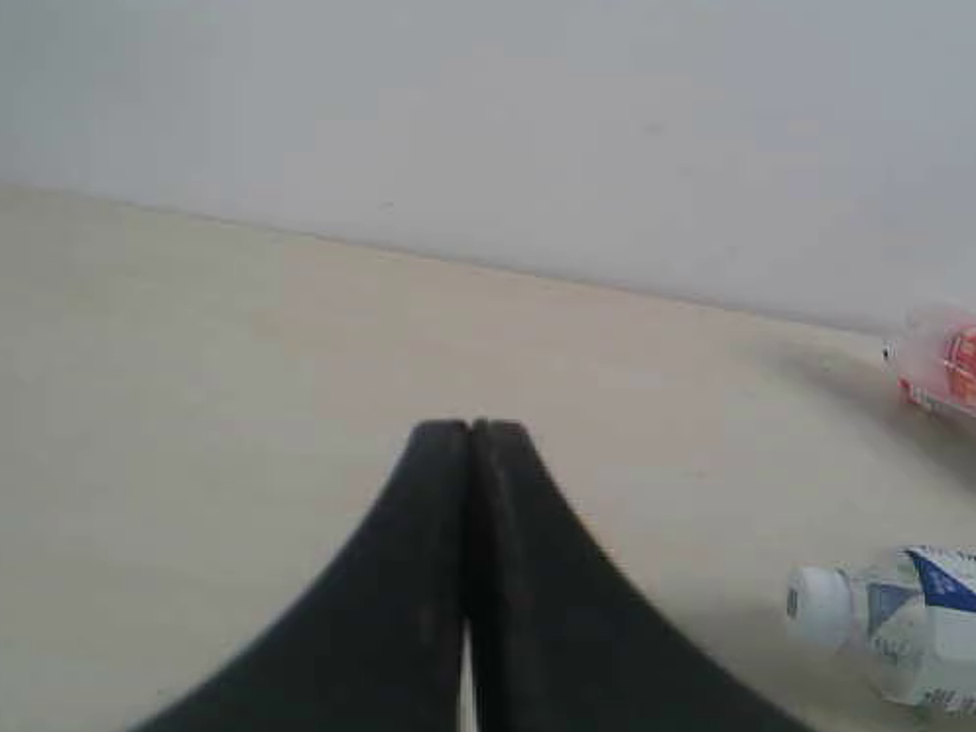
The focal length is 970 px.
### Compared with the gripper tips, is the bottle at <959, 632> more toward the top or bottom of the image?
bottom

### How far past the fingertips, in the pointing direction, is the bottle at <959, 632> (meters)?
about 0.192 meters

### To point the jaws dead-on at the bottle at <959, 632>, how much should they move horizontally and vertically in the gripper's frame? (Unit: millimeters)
183 millimeters to the right, 198 millimeters down

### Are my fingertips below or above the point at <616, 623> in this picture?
above

